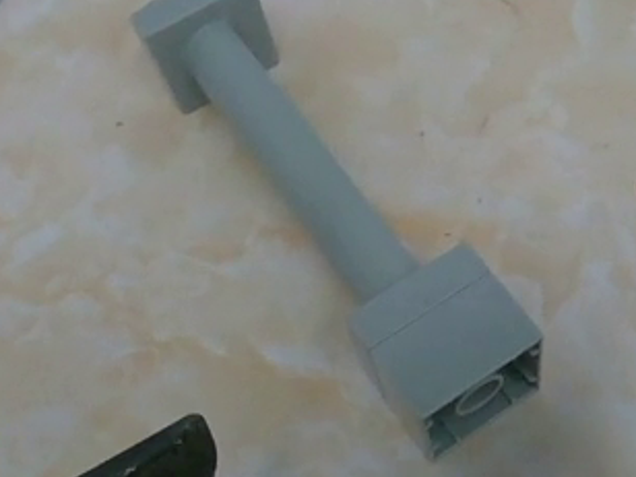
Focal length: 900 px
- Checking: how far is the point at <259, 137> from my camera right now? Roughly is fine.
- About 23 cm
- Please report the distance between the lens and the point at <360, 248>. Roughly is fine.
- About 20 cm
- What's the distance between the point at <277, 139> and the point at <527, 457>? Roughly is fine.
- About 10 cm
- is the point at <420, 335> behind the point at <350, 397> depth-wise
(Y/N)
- N
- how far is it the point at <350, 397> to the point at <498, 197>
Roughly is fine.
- About 7 cm
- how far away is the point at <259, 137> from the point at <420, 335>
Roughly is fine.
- About 7 cm
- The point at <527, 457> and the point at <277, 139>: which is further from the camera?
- The point at <277, 139>
